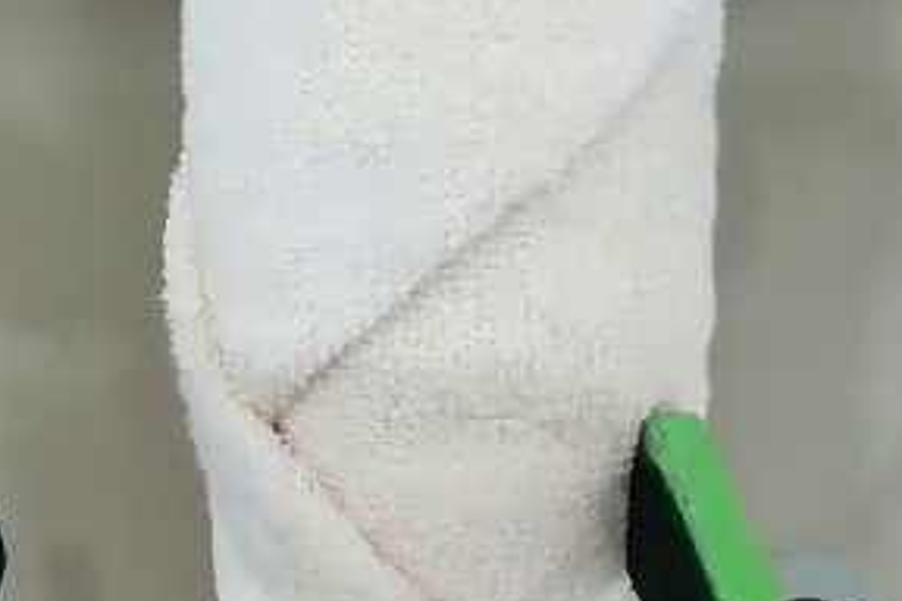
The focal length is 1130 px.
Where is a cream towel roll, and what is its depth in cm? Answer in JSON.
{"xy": [446, 214], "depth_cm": 12.9}
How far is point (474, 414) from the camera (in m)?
0.132
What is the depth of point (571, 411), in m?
0.132
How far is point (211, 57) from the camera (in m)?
0.138
